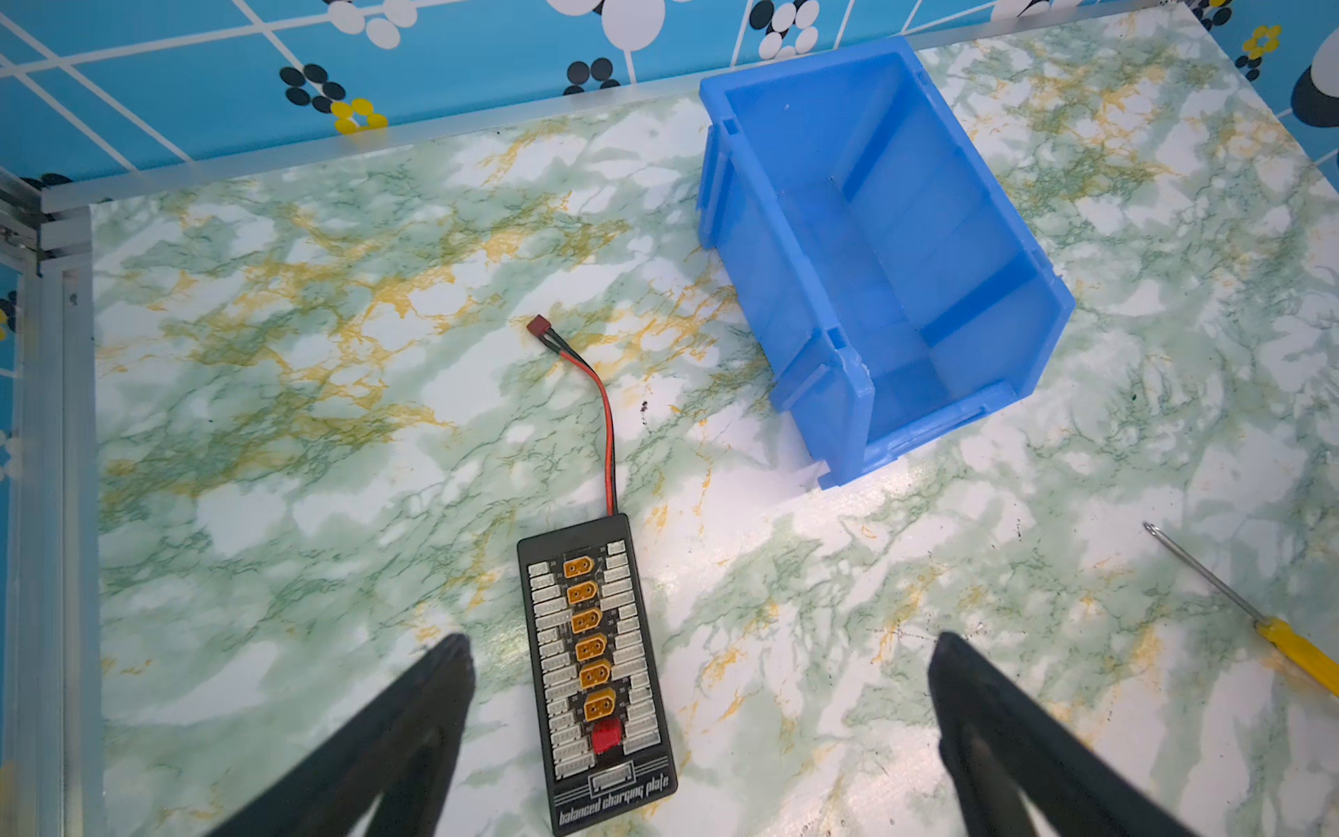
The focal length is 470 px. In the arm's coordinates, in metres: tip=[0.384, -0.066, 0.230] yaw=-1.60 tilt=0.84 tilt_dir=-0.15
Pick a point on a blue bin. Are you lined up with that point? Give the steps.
Blue bin: pixel (904, 298)
Going straight down, the gripper lands at: (640, 610)
Gap right in the image ≈ 0.207 m
Gap up in the image ≈ 0.218 m
Image right, in the arm's axes = (cos(yaw), sin(yaw)) = (cos(-1.60), sin(-1.60)) = (-0.029, -1.000)
Image up, in the arm's axes = (-sin(yaw), cos(yaw)) = (1.000, -0.029)
Move = gap right × image right + gap up × image up = 0.207 × (-0.029, -1.000) + 0.218 × (1.000, -0.029) = (0.212, -0.213) m
New position = tip + move = (0.384, -0.066) + (0.212, -0.213) = (0.596, -0.279) m
Length of the move = √(0.212² + (-0.213)²) = 0.301 m
Lined up (within 0.02 m)? 0.301 ≥ 0.02, so no
